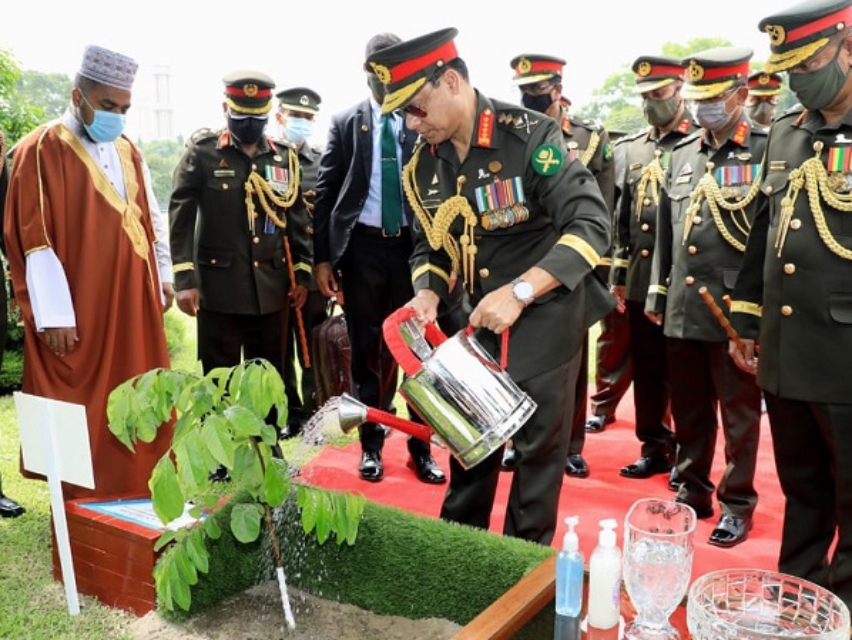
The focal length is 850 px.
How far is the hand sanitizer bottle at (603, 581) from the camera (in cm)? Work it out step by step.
Edge pixels: (605, 519), (602, 630)
Physical size ~ 20.7 cm
Apparent size = sqrt((605 - 602)**2 + (630 - 519)**2) = 111 px
Depth = focal length * physical size / apparent size = 850 * 20.7 / 111 = 158.5 cm
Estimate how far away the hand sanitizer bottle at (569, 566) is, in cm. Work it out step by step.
Edge pixels: (571, 516), (569, 617)
Physical size ~ 18.9 cm
Apparent size = sqrt((571 - 569)**2 + (617 - 516)**2) = 101 px
Depth = focal length * physical size / apparent size = 850 * 18.9 / 101 = 159.1 cm
